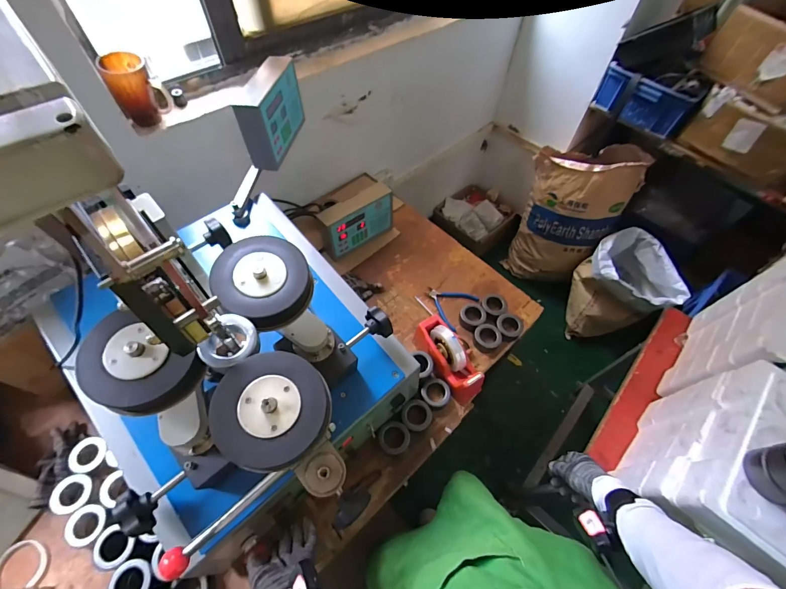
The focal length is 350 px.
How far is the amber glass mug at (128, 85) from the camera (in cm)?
73.8
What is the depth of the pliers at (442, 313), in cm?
98.4
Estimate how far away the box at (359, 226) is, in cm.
105.4
